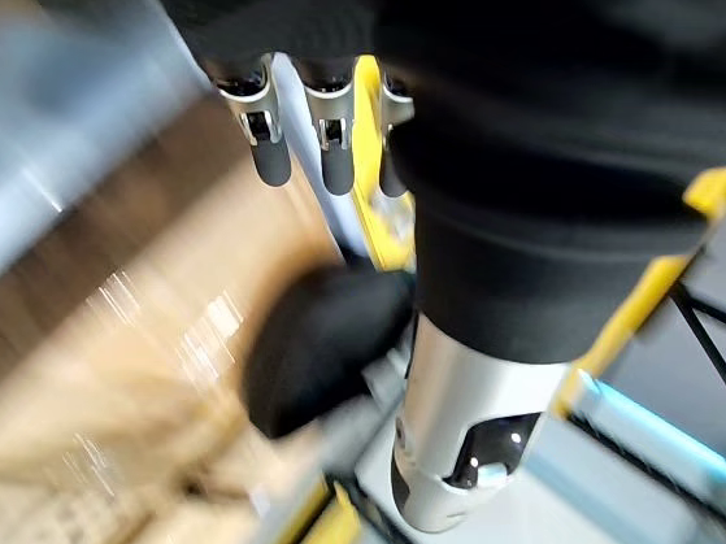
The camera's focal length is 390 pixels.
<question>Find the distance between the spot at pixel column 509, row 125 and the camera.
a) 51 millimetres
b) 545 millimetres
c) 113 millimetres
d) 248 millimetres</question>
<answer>a) 51 millimetres</answer>
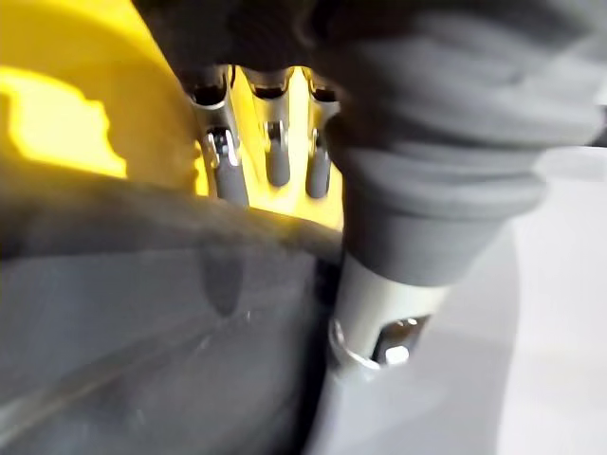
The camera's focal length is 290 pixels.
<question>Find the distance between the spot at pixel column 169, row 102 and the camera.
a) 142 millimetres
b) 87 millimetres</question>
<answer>a) 142 millimetres</answer>
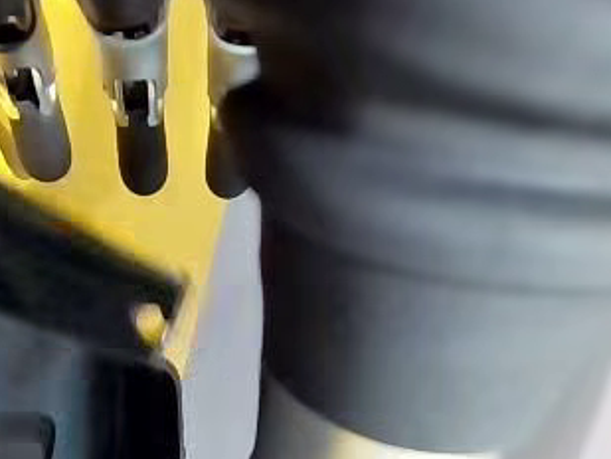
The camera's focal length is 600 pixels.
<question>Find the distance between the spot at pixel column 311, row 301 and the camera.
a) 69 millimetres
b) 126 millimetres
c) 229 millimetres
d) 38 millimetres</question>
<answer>a) 69 millimetres</answer>
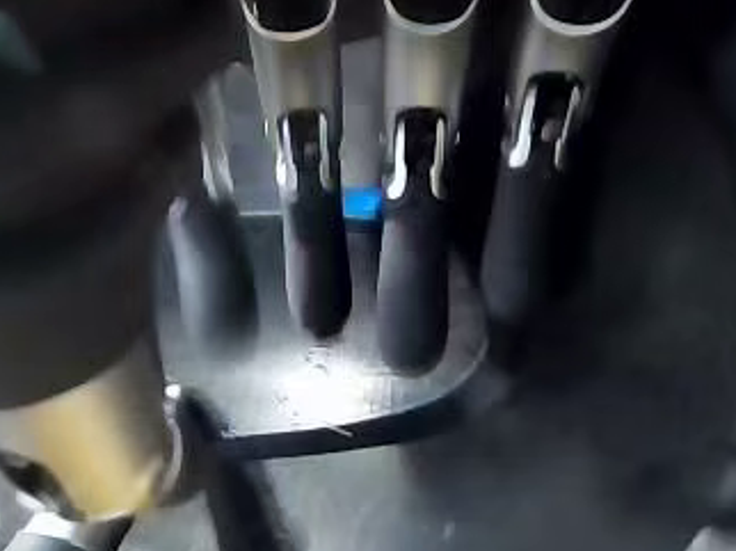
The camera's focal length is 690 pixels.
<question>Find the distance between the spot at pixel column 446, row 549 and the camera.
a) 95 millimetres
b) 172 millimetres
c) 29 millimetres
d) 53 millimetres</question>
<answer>b) 172 millimetres</answer>
